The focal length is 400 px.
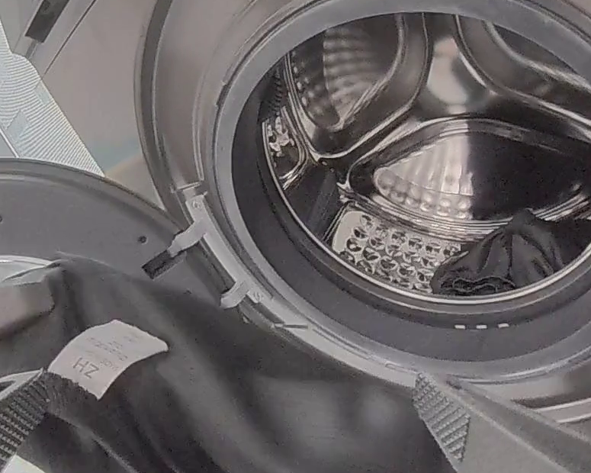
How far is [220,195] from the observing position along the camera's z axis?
33.1 centimetres

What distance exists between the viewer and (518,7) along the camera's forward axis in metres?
0.152

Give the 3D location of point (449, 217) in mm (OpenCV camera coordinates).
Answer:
(239, -25, 608)

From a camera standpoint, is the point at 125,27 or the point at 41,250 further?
the point at 41,250

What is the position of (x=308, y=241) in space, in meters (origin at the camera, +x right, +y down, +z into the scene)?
(0.014, 0.005, 0.422)

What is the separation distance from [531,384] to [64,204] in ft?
1.373

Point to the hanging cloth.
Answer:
(282, 461)

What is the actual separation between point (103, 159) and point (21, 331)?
311 millimetres

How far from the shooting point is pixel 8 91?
178.2cm

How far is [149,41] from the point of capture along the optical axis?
25.1cm

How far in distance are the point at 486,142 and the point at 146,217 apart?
43.4 cm

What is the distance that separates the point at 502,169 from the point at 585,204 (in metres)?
0.123

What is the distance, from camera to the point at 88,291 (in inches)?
4.67

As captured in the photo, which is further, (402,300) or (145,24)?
(402,300)

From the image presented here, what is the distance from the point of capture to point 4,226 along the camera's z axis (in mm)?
281

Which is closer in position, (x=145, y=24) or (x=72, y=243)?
(x=145, y=24)

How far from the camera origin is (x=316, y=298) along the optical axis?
1.277 ft

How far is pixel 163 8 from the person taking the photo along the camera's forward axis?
229 mm
